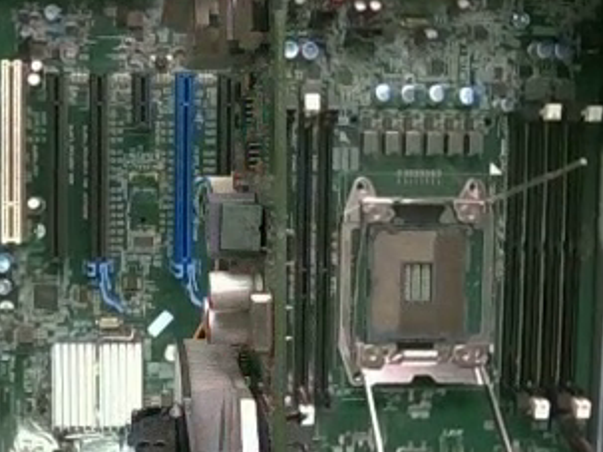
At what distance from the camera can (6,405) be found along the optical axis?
0.367m

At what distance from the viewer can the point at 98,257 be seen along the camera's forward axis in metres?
0.365

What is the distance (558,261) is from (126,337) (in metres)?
0.218

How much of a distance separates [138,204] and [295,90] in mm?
94

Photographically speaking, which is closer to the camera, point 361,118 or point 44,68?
point 44,68

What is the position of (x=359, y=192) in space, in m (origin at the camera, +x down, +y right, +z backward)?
(-0.017, 0.027, -0.394)

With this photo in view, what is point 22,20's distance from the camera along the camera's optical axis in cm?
35.8

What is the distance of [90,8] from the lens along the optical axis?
0.365 meters

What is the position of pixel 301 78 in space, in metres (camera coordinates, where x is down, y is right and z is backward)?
(-0.072, -0.001, -0.385)

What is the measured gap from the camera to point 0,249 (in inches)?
14.20

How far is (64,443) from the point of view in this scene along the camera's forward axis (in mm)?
373

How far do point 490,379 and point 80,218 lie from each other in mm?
219

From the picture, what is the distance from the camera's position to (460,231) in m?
0.405

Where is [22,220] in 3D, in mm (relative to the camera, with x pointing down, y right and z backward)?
(-3, -130, -351)

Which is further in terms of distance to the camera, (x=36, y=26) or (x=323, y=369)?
(x=323, y=369)

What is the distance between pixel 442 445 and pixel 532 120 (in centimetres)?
16.8

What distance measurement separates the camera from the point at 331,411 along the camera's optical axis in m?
0.397

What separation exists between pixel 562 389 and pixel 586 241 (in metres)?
0.074

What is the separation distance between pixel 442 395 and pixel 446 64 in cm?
16.4

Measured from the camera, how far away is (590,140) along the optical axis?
16.30 inches

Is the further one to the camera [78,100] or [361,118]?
[361,118]
